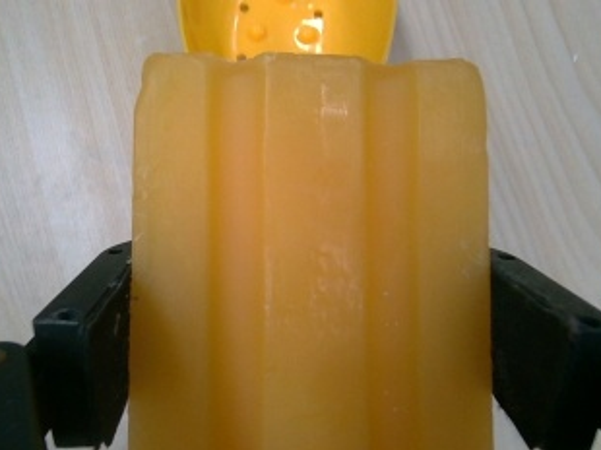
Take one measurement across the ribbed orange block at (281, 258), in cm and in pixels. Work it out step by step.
Physical size: about 6.5 cm
Endpoints: (132, 258), (487, 258)
Size in the image = 487 - 132 = 355 px
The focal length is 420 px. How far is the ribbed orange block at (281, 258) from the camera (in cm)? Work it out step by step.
Distance = focal length * physical size / size in the image = 420 * 6.5 / 355 = 7.7 cm
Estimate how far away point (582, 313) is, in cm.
6.5
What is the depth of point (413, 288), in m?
0.075
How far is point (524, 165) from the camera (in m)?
0.199
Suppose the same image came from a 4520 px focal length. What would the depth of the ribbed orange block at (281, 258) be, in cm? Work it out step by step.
Distance = focal length * physical size / size in the image = 4520 * 6.5 / 355 = 82.8 cm
